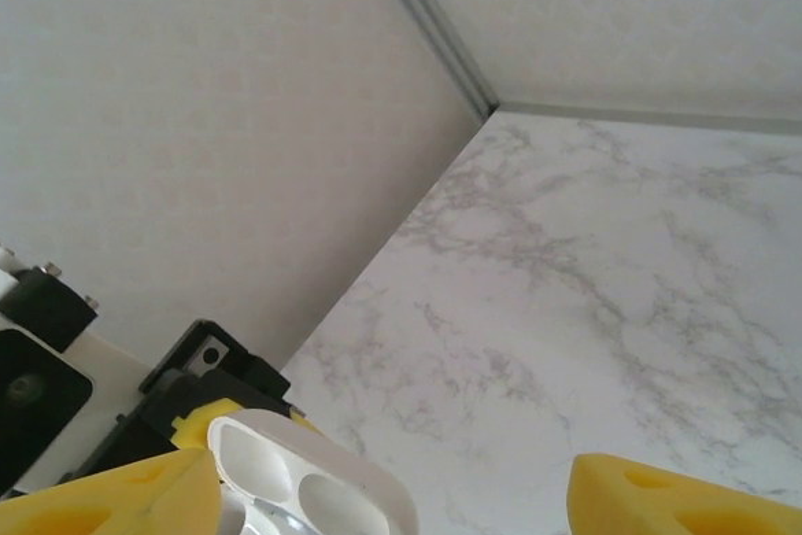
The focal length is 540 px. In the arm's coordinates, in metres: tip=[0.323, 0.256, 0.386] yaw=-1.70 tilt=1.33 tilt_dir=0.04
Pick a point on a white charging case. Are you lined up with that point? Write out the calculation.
White charging case: at (316, 519)
Spot straight below the gripper: below the image
Error right in the image ≈ -0.031 m
Error up in the image ≈ 0.002 m
Image right, in the arm's axes = (cos(yaw), sin(yaw)) = (cos(-1.70), sin(-1.70)) = (-0.129, -0.992)
Image up, in the arm's axes = (-sin(yaw), cos(yaw)) = (0.992, -0.129)
Move = error right × image right + error up × image up = -0.031 × (-0.129, -0.992) + 0.002 × (0.992, -0.129) = (0.006, 0.030) m
Goal = tip + move = (0.323, 0.256) + (0.006, 0.030) = (0.329, 0.286) m
Length of the move = √(0.006² + 0.030²) = 0.031 m
Lined up (within 0.02 m)? 0.031 ≥ 0.02, so no
